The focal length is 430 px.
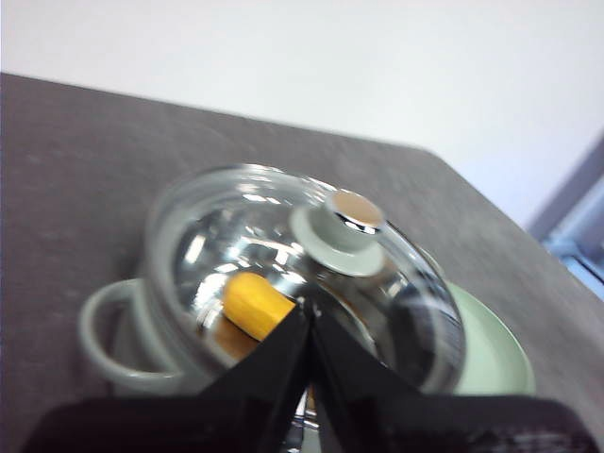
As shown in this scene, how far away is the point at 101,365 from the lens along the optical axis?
0.703ft

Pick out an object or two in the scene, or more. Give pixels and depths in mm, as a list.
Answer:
- yellow corn (256, 304): 342 mm
- lid (284, 256): 388 mm

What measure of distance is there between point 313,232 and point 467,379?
1.018 ft

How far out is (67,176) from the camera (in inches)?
19.29

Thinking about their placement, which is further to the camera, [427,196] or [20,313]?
[427,196]

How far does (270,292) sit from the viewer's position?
353 mm

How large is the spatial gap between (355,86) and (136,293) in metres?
0.743

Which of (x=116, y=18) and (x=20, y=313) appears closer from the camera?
(x=20, y=313)

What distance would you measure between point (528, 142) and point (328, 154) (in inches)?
30.30

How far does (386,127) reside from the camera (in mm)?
1009

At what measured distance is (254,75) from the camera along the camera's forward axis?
0.780 m

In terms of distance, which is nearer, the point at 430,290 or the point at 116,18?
the point at 430,290

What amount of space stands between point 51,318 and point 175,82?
494 mm

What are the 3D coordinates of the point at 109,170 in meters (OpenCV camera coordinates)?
(-0.244, -0.070, 0.527)

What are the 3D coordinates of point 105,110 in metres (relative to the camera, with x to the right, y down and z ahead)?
(-0.299, -0.171, 0.632)

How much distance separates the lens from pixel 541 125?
126.4 cm

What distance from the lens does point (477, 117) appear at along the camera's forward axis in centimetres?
111.7

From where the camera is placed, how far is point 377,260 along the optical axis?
28.4cm
